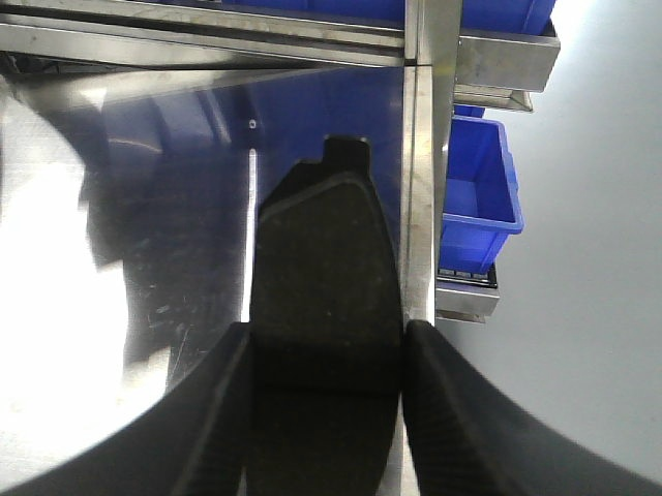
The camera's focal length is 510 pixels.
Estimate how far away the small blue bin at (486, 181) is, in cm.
121.1
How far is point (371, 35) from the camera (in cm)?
61.4
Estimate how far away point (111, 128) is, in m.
0.576
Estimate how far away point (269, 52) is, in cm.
62.6
